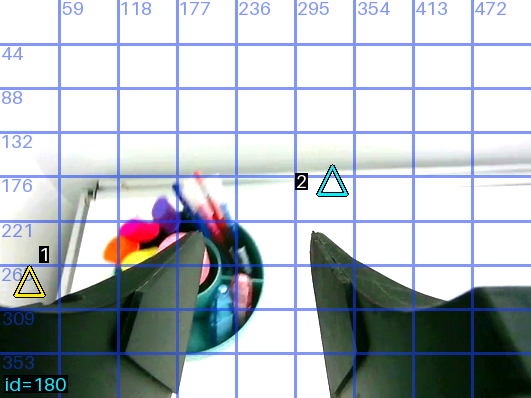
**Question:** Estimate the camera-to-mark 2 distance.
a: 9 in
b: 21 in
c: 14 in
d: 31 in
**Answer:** b: 21 in

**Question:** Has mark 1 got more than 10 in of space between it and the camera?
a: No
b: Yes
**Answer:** b: Yes

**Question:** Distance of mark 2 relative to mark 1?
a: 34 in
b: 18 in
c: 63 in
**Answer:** b: 18 in

